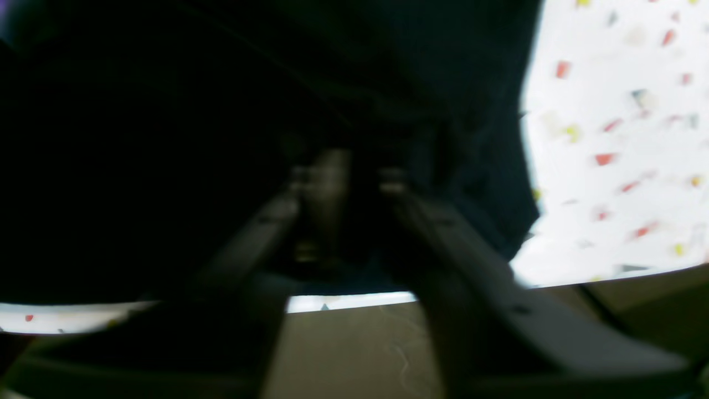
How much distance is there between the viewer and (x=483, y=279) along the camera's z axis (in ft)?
0.205

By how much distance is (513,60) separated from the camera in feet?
0.437

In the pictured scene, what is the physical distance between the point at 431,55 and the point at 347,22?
1.46 inches

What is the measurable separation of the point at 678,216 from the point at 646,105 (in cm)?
8.2

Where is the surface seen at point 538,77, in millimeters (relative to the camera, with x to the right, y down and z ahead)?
(91, -60, 150)

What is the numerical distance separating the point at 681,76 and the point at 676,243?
107mm

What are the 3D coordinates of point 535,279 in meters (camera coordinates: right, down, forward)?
(0.118, 0.052, 0.198)

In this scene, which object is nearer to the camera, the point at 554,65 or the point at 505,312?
the point at 505,312

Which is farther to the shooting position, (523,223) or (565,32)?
(523,223)

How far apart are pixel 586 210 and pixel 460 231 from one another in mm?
155

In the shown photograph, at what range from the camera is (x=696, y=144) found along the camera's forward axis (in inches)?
6.60

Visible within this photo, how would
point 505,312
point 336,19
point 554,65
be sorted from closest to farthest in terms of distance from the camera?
1. point 505,312
2. point 336,19
3. point 554,65

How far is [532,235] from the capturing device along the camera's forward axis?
0.611 feet

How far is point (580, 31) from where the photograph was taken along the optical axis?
142 millimetres

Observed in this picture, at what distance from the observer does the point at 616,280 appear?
0.655 feet

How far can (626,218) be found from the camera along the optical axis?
185 millimetres

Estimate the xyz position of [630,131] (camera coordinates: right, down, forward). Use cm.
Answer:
(15.0, -3.7, 16.4)

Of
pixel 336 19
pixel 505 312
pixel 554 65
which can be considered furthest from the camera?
pixel 554 65

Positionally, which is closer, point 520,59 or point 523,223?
point 520,59

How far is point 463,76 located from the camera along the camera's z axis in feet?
0.431

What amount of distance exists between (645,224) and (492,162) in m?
0.123

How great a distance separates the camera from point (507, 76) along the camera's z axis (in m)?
0.135

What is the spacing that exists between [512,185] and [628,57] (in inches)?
3.25
